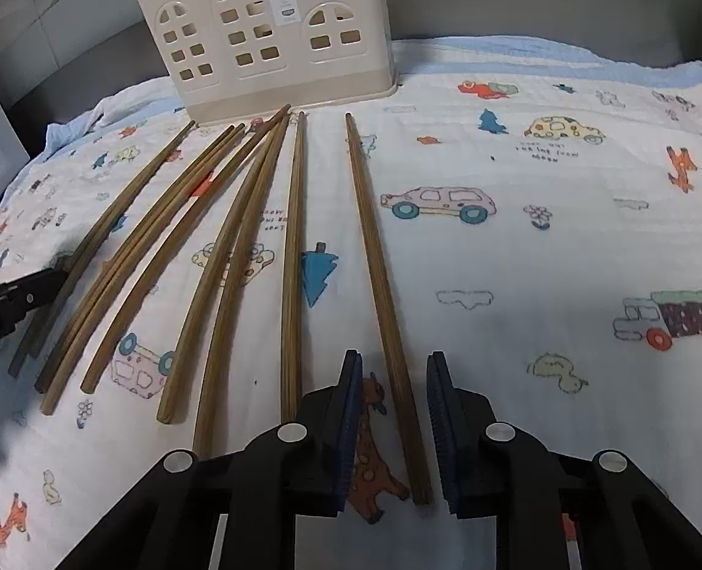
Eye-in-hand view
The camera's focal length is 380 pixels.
Work out how far the spot at (549, 246) is from the camera's viewpoint. Use centimeters. Just the number.
=> 14.8
How far does the camera sit from the spot at (144, 525)? Use centimeters. Just the number.
=> 5.1
Q: distance between the spot at (380, 253) and the spot at (227, 285)? Use centimeters. Just the number.
=> 7.0
